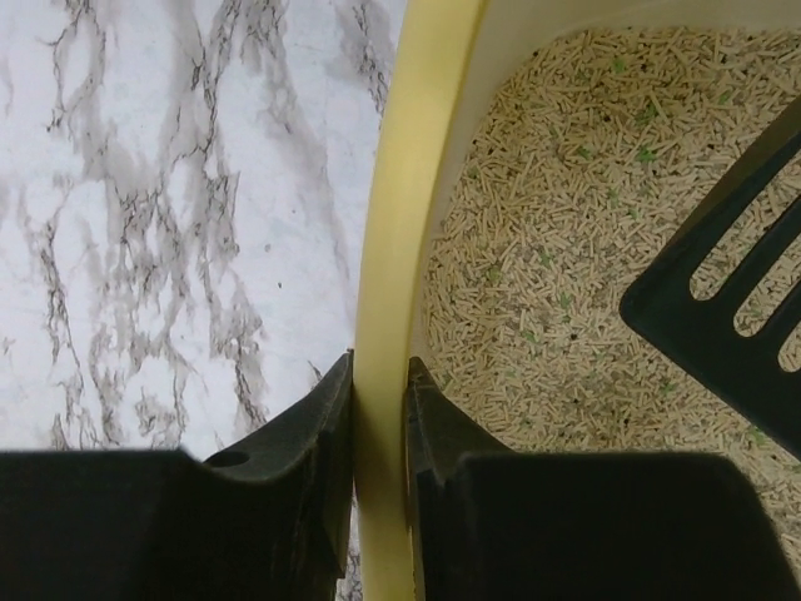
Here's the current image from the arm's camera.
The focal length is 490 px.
Q1. The litter box near [459, 46] is the destination. Which way should the beige pellet litter near [618, 125] be pushed: left or right?
A1. left

Q2. Suppose the beige pellet litter near [618, 125] doesn't move. Would the litter box near [459, 46] have to travel farther from the camera or closer to the camera to reach it?
A2. farther

